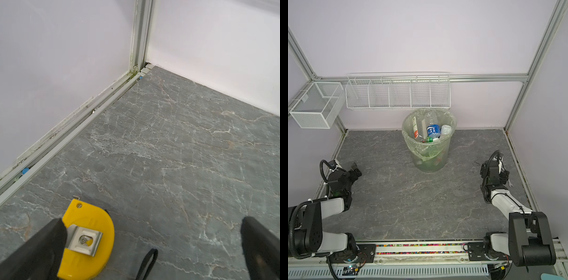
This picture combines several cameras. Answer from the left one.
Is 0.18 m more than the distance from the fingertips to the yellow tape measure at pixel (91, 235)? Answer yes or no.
Yes

